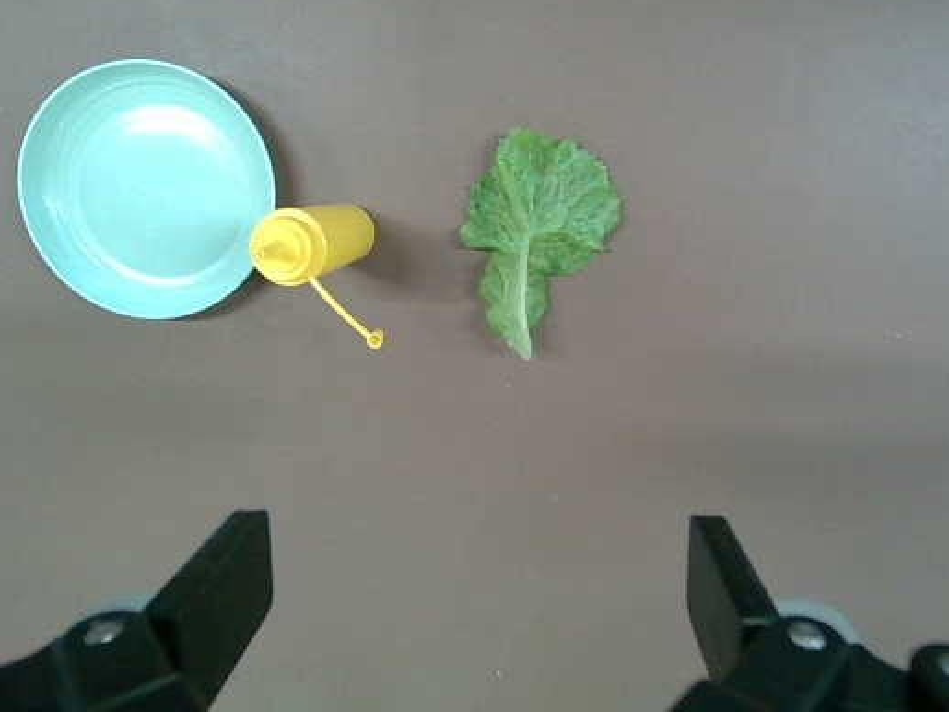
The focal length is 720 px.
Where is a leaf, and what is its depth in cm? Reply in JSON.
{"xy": [542, 209], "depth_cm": 54.9}
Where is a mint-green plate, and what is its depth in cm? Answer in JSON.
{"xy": [146, 178], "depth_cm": 56.0}
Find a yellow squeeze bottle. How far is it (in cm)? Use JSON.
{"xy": [297, 242], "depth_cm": 42.1}
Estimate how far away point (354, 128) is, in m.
0.561
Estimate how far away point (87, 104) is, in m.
0.546
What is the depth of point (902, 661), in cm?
61.7
